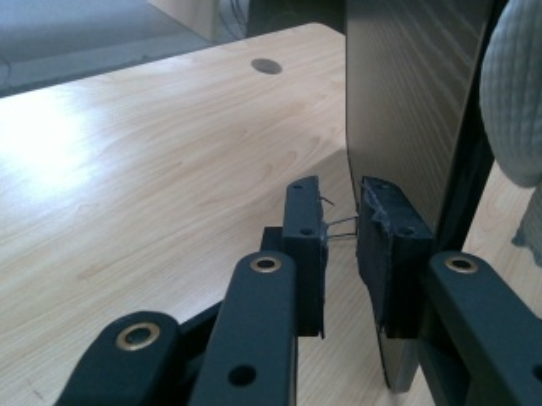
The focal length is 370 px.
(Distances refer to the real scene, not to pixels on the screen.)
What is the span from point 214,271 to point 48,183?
172 millimetres

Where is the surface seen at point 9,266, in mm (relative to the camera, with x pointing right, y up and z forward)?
(-191, -47, 285)

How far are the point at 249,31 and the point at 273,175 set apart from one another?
5.420 ft

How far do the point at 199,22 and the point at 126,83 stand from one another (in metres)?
1.773

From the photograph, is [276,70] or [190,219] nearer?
[190,219]

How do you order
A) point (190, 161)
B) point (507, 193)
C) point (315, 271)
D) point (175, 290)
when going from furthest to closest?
point (507, 193), point (190, 161), point (175, 290), point (315, 271)

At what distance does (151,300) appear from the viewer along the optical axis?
28.4 centimetres

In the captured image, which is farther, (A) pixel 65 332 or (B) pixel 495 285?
(A) pixel 65 332

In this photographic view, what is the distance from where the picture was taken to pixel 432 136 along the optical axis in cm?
10.4

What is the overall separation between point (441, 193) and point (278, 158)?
1.106ft

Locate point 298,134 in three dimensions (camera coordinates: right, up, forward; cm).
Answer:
(3.6, 8.7, 46.5)

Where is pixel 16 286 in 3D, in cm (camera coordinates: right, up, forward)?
(-18.0, -6.0, 27.6)

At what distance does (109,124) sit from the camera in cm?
41.5

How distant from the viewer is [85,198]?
1.115 ft

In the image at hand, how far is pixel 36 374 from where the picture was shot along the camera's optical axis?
24.0cm

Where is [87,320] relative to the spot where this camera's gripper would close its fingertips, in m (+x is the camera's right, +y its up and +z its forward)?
(-0.147, -0.080, 0.157)

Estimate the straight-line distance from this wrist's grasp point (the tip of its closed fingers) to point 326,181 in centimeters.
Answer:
30.5

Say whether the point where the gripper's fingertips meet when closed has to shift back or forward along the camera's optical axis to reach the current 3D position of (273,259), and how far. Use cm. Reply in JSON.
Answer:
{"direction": "back", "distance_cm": 3.4}

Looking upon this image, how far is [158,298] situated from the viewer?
0.286m

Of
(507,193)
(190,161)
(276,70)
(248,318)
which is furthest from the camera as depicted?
(276,70)

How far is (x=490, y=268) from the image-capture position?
0.224 ft

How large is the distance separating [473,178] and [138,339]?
0.081 metres

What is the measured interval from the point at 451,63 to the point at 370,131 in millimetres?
195

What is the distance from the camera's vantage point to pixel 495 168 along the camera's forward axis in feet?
1.617

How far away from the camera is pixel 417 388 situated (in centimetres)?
26.7

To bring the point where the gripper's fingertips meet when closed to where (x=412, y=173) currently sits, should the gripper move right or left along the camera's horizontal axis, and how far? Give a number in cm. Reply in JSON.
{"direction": "right", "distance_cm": 3.9}
